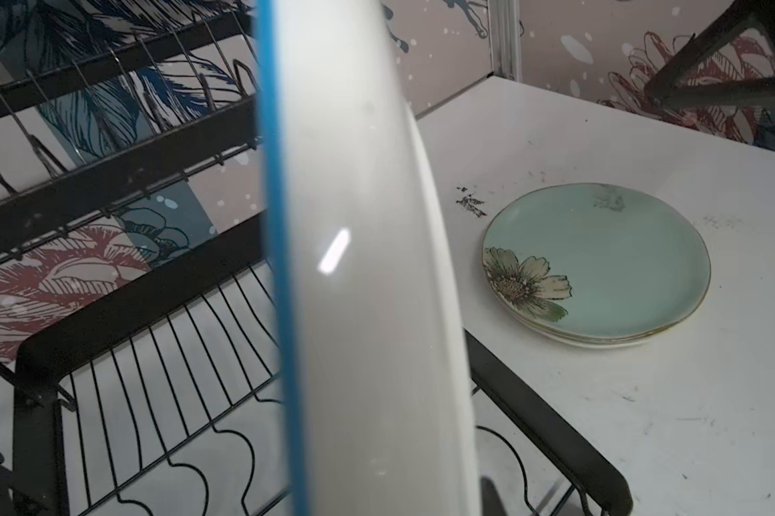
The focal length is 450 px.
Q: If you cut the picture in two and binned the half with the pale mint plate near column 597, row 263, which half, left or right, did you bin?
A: right
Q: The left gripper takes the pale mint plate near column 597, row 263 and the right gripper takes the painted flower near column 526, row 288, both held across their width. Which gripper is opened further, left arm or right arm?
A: left arm
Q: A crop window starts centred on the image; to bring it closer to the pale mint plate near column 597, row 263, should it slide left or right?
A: right
